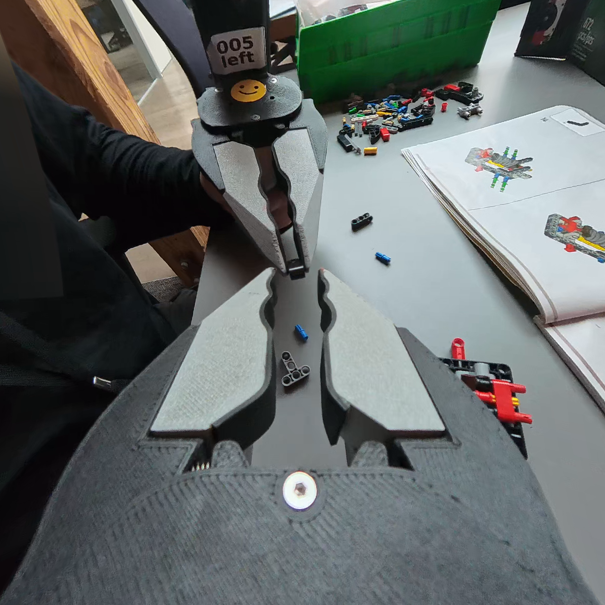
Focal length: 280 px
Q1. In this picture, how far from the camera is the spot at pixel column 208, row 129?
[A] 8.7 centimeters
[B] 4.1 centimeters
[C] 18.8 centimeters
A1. [C] 18.8 centimeters

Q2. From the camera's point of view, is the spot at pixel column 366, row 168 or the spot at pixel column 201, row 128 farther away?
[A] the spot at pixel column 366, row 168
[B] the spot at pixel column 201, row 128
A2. [A] the spot at pixel column 366, row 168

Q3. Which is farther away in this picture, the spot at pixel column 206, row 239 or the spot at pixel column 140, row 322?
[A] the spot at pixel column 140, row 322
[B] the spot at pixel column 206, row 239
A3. [B] the spot at pixel column 206, row 239

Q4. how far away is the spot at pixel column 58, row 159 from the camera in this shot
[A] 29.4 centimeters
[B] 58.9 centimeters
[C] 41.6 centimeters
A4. [A] 29.4 centimeters

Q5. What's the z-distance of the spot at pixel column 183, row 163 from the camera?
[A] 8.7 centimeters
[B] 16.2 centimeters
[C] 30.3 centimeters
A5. [C] 30.3 centimeters

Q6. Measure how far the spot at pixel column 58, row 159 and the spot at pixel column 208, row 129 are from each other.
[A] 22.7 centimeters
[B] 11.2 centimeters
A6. [A] 22.7 centimeters

